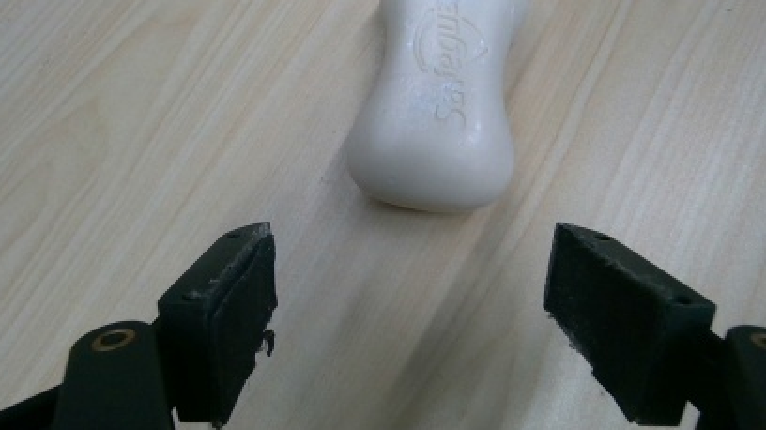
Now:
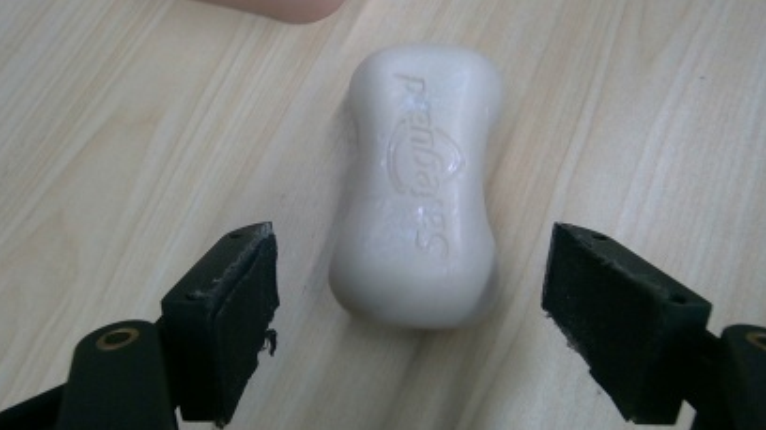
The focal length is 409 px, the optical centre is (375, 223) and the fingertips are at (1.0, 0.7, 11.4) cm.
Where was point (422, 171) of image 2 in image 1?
[446, 54]
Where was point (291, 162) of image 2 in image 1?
[319, 65]
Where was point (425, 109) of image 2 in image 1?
[453, 1]
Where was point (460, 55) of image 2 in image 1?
out of view
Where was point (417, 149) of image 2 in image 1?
[443, 34]
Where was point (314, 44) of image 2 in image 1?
out of view
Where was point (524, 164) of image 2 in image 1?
[544, 80]
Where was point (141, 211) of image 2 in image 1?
[172, 101]
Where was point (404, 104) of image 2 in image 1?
out of view
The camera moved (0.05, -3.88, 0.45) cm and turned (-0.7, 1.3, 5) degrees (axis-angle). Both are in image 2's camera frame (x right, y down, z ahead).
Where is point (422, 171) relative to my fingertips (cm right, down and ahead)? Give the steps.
Same point in image 1: (446, 54)
Lens distortion: small
Corrected for the turn = (446, 54) rotated by (0.7, -1.3, -5) degrees = (422, 44)
Disparity in y = 44 - 171 = -127 px
Pixels from centre = 44 - 223 = -179 px
Depth = (focal length × move down - pixels from centre × move ahead) / disparity = (409 × (-3.88) - (-179) × 0.45) / (-127) = (-1586.92 - (-80.55)) / (-127) = -1506.37 / (-127) = 11.9 cm
Right of the camera = (x - centre x) × depth / focal length = (422 - 375) × 11.9 / 409 = 1.4 cm
Down from the camera = (y - centre y) × depth / focal length = (171 - 223) × 11.9 / 409 = -1.5 cm
Offset = (right, down, depth) - fingertips = (1.4, -1.5, 11.9) - (1.0, 0.7, 11.4) = (0.4, -2.2, 0.5) cm
Between the fingers? no
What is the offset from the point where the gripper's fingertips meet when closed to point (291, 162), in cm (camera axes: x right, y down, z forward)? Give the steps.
Same point in image 1: (319, 65)
Lens distortion: small
Corrected for the turn = (319, 65) rotated by (0.7, -1.3, -5) degrees = (295, 65)
Disparity in y = 65 - 162 = -97 px
Pixels from centre = 65 - 223 = -158 px
Depth = (focal length × move down - pixels from centre × move ahead) / disparity = (409 × (-3.88) - (-158) × 0.45) / (-97) = (-1586.92 - (-71.1)) / (-97) = -1515.82 / (-97) = 15.6 cm
Right of the camera = (x - centre x) × depth / focal length = (291 - 375) × 15.6 / 409 = -3.2 cm
Down from the camera = (y - centre y) × depth / focal length = (162 - 223) × 15.6 / 409 = -2.3 cm
Offset = (right, down, depth) - fingertips = (-3.2, -2.3, 15.6) - (1.0, 0.7, 11.4) = (-4.2, -3.0, 4.2) cm
Between the fingers? no
